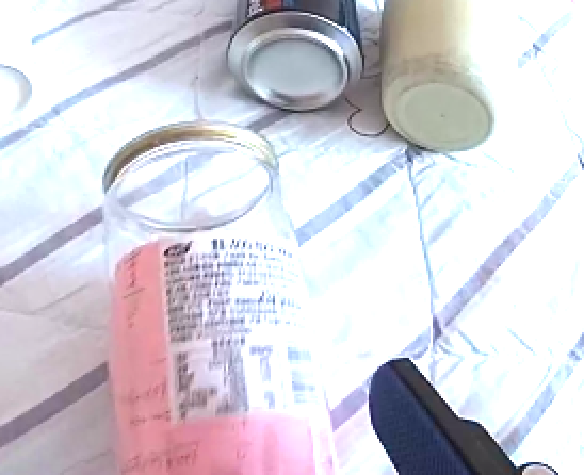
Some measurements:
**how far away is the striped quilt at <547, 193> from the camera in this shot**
I'd say 261 millimetres.

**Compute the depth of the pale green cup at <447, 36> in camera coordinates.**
The camera is 224 millimetres from the pale green cup at <447, 36>.

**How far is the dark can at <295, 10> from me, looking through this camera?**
About 222 millimetres.

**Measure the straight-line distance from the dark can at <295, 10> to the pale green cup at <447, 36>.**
I get 69 millimetres.

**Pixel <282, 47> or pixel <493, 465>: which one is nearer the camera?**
Pixel <493, 465> is closest.

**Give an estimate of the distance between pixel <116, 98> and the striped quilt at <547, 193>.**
Best guess: 229 millimetres.

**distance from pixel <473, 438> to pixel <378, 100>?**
Around 220 millimetres.

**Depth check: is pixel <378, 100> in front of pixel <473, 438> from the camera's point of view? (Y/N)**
N

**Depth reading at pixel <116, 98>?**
Around 256 millimetres.

